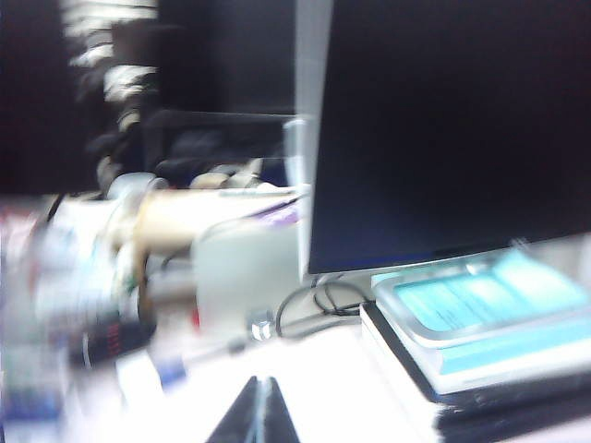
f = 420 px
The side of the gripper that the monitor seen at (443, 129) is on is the right.
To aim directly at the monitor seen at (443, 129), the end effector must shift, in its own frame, down.
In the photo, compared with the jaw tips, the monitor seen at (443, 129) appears higher.
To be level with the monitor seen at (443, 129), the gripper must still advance 32.9 centimeters.
